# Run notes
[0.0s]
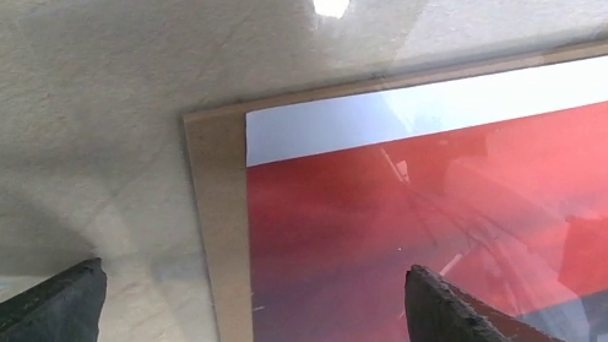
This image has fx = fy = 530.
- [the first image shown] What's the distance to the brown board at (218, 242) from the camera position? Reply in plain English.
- The brown board at (218, 242) is at a depth of 6.0 inches.
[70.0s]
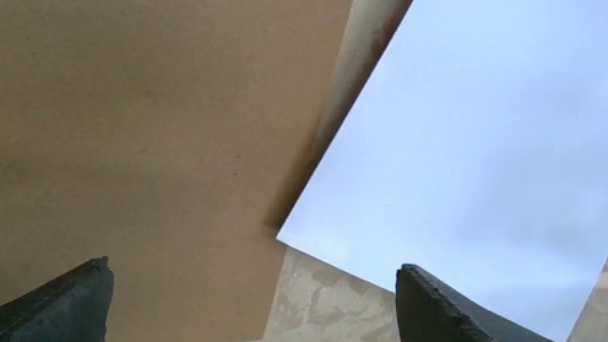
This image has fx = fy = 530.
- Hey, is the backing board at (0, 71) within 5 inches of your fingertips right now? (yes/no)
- yes
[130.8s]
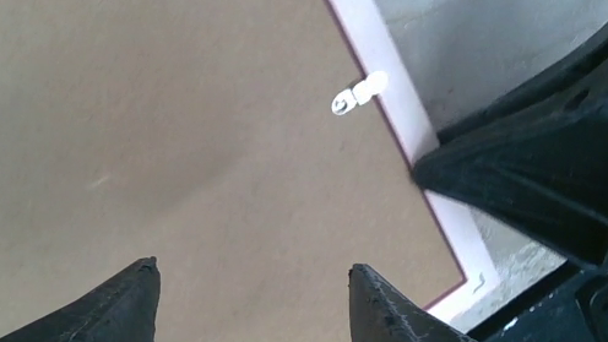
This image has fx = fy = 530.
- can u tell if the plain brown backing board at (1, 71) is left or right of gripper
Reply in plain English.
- Aligning the TCP with the plain brown backing board at (1, 71) requires a shift to the left.
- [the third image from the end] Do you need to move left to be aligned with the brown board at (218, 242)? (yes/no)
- yes
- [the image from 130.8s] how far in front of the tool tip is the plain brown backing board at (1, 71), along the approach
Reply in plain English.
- The forward distance from the fingertips along the tool axis to the plain brown backing board at (1, 71) is 2.9 inches.
